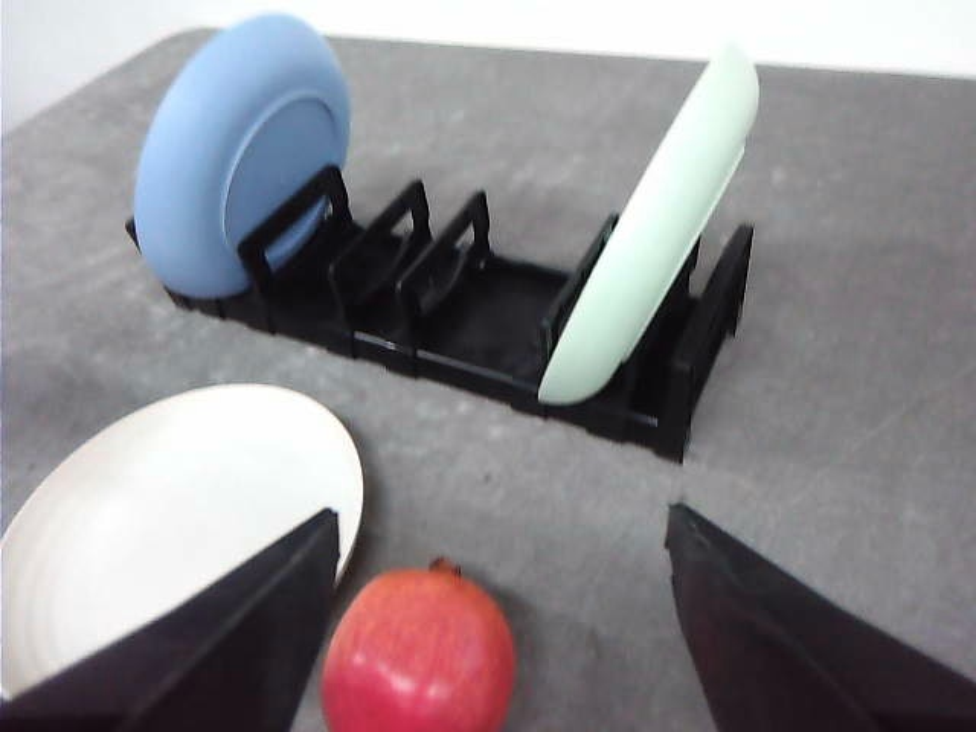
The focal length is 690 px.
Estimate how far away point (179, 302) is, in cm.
53.0
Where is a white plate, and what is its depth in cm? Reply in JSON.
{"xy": [690, 171], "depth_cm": 26.6}
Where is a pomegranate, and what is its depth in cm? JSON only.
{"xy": [421, 648], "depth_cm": 25.5}
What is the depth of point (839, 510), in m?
0.348
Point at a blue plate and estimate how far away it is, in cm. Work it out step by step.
Position in the image: (252, 115)
Edges: (148, 263), (322, 39)
Size in the image = sqrt((322 - 148)**2 + (263 - 39)**2) = 284 px
Real size ~ 18.0 cm
Distance = focal length * real size / size in the image = 690 * 18.0 / 284 = 43.7 cm
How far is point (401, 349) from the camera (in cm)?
43.8
